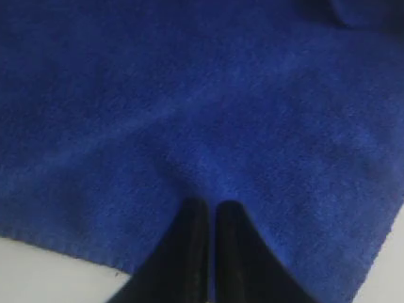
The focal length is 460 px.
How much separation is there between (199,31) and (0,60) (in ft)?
0.24

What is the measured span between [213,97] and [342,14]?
6.6cm

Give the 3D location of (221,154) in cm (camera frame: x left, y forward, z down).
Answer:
(-0.8, 19.3, 0.1)

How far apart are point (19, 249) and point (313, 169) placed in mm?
123

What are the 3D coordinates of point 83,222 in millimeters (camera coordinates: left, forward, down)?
(45, 183, 27)

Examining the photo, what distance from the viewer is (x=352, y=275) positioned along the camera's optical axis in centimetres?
22.0

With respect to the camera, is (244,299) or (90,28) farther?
(90,28)

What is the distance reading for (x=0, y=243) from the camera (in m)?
0.18

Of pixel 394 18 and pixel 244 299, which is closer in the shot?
pixel 244 299

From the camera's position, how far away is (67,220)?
0.18 m

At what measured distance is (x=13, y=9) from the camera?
0.531 ft

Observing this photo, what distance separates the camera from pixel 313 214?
207 mm

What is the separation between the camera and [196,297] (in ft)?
0.25

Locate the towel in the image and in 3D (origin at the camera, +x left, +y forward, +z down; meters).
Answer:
(147,48), at (0.021, 0.176, -0.040)

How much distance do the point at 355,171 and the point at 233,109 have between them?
63 mm

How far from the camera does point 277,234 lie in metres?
0.20

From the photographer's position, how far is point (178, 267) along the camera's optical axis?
85mm

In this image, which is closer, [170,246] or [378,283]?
[170,246]
